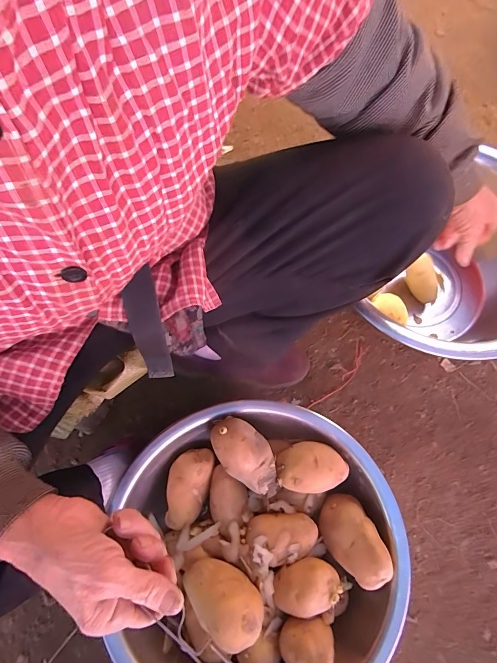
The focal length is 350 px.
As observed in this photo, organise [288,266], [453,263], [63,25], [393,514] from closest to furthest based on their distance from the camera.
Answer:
[63,25] → [288,266] → [393,514] → [453,263]

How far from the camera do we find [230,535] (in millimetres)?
466

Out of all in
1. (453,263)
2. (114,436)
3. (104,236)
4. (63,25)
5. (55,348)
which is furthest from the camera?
(453,263)

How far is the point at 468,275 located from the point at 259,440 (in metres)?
0.58

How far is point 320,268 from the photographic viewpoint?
35.7cm

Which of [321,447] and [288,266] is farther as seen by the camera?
[321,447]

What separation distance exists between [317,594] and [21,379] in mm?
406

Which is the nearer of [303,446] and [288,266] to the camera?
[288,266]

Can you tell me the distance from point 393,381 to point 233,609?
46.2 centimetres

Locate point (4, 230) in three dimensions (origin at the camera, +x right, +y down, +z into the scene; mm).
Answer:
(-124, -50, 190)

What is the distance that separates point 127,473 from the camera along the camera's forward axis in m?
0.46

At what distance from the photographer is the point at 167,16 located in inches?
7.11

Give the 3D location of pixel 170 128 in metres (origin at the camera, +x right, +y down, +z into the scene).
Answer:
(-0.043, -0.112, 0.215)

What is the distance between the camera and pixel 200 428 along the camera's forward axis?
506 millimetres

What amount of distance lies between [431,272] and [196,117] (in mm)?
591

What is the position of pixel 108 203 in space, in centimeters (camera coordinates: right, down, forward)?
(-8.0, -7.2, 21.5)

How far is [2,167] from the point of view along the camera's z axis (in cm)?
15.8

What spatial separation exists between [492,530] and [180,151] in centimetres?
69.8

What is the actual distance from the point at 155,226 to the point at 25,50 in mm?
116

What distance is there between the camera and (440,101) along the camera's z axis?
1.239 feet

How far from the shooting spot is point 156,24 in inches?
7.15

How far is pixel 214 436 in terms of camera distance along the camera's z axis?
459 mm

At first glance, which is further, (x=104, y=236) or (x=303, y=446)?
(x=303, y=446)
